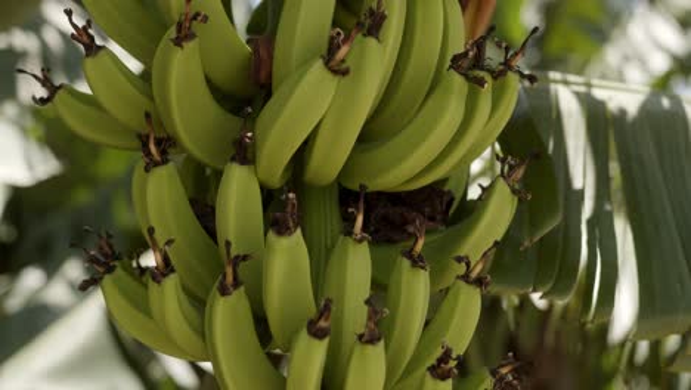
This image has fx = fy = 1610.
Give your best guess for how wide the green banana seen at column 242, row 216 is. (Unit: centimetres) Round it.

Close to 4 centimetres.

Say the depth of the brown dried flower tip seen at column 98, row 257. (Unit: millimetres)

Around 1284 millimetres.

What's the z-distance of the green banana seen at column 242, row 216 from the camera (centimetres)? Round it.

About 123 centimetres from the camera.

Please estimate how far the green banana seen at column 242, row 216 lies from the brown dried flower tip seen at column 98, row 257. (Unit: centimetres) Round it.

It comes to 13 centimetres.

